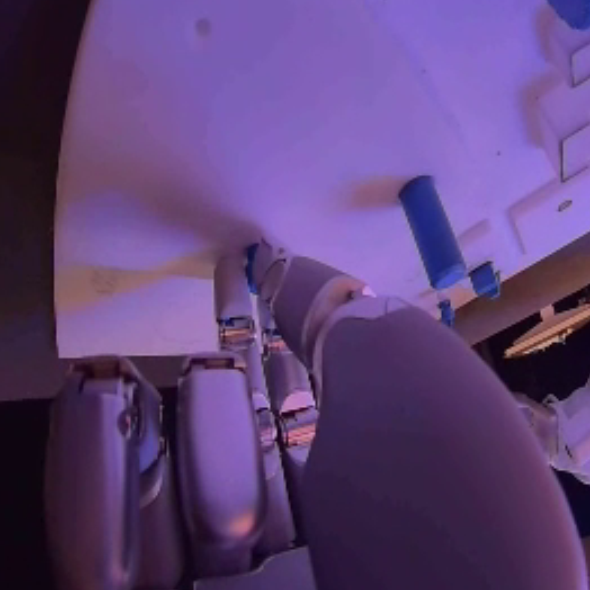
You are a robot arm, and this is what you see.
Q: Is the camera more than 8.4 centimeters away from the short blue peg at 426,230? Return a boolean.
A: True
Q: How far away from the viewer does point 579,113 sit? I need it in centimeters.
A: 8.4
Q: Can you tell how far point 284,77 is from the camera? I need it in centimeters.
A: 8.3
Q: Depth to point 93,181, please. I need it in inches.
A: 3.6
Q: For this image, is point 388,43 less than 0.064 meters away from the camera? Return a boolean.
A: False
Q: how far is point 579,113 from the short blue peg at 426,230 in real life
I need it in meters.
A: 0.082
